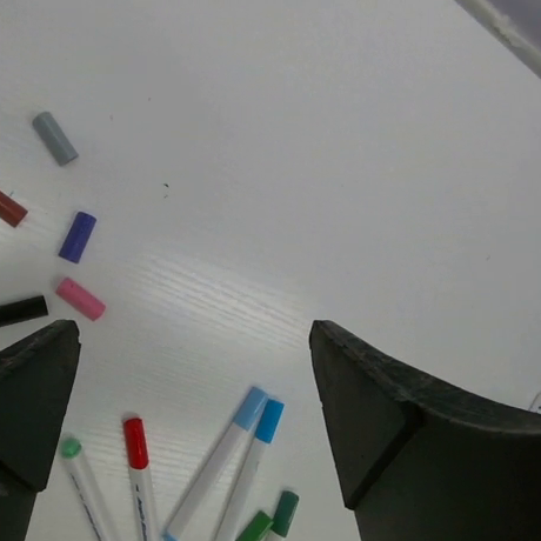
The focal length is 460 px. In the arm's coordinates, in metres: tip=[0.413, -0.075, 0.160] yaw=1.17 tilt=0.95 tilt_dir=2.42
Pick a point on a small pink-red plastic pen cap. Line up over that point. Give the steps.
Small pink-red plastic pen cap: pixel (71, 289)
Where the gripper would land: (106, 302)
Offset right in the image ≈ -0.022 m
Offset up in the image ≈ 0.009 m
Image right, in the arm's axes = (cos(yaw), sin(yaw)) = (cos(1.17), sin(1.17)) = (0.390, 0.921)
Image up, in the arm's axes = (-sin(yaw), cos(yaw)) = (-0.921, 0.390)
Move = offset right × image right + offset up × image up = -0.022 × (0.390, 0.921) + 0.009 × (-0.921, 0.390) = (-0.017, -0.017) m
Target = tip + move = (0.413, -0.075) + (-0.017, -0.017) = (0.396, -0.092) m
Length of the move = √((-0.017)² + (-0.017)²) = 0.024 m
Already lined up (within 0.02 m)? 0.024 ≥ 0.02, so no
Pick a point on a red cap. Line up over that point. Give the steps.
Red cap: pixel (133, 427)
Where the gripper would land: (106, 302)
Offset right in the image ≈ 0.016 m
Offset up in the image ≈ -0.080 m
Image right, in the arm's axes = (cos(yaw), sin(yaw)) = (cos(1.17), sin(1.17)) = (0.390, 0.921)
Image up, in the arm's axes = (-sin(yaw), cos(yaw)) = (-0.921, 0.390)
Move = offset right × image right + offset up × image up = 0.016 × (0.390, 0.921) + (-0.080) × (-0.921, 0.390) = (0.080, -0.016) m
Target = tip + move = (0.413, -0.075) + (0.080, -0.016) = (0.493, -0.091) m
Length of the move = √(0.080² + (-0.016)²) = 0.082 m
Already lined up (within 0.02 m)? 0.082 ≥ 0.02, so no
